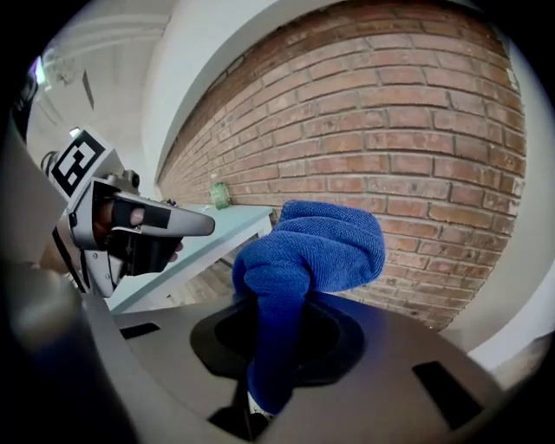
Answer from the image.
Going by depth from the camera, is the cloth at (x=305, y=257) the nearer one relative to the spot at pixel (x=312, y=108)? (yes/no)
yes
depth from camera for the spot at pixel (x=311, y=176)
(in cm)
The camera is 42.0 cm from the spot at pixel (x=311, y=176).
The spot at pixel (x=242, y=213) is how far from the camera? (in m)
Somewhere near 0.577 m.
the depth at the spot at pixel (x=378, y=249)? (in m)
I'd say 0.077 m.
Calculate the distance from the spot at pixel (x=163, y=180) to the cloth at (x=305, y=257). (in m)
Estimated: 3.196 m.
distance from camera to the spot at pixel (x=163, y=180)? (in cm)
Roughly 206.6 cm.
